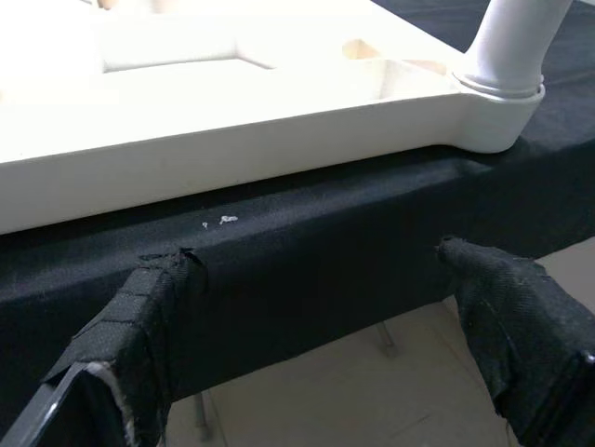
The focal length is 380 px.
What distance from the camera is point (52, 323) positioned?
0.524ft

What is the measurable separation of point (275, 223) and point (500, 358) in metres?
0.124

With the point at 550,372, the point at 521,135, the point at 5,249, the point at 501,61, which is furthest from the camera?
the point at 521,135

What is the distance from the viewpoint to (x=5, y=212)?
0.159 metres

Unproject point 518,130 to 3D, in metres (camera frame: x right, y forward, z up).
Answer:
(0.131, 0.229, 0.057)

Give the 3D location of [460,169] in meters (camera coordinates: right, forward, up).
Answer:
(0.094, 0.224, 0.033)

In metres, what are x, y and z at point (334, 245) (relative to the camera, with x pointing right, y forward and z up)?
(0.017, 0.201, -0.011)

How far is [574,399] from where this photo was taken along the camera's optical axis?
6.1cm

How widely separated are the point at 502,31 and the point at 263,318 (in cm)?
20.1

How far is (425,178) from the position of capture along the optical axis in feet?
0.708

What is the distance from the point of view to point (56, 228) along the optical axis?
174 millimetres

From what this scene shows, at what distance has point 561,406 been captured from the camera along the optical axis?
0.207ft

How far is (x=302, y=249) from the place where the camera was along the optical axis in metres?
0.194

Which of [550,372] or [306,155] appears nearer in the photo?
[550,372]

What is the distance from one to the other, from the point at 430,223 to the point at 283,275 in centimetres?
9.4

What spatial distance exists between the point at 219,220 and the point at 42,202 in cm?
7.6

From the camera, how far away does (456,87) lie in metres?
0.223

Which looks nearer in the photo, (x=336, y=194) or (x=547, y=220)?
(x=336, y=194)

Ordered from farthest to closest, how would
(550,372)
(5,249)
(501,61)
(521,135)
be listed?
1. (521,135)
2. (501,61)
3. (5,249)
4. (550,372)

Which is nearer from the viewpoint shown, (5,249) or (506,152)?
(5,249)

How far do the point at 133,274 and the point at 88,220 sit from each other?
0.116m

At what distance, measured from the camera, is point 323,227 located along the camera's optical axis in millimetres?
194

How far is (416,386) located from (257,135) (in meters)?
0.798
